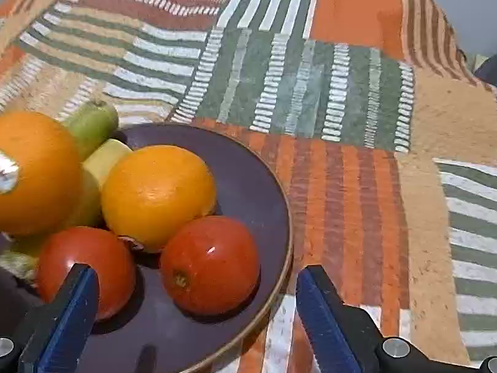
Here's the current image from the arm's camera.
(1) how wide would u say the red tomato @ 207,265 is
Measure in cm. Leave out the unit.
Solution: 4.4
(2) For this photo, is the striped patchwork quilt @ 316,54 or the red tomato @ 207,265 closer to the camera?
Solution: red tomato
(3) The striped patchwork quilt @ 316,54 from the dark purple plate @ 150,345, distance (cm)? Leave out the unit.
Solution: 30.2
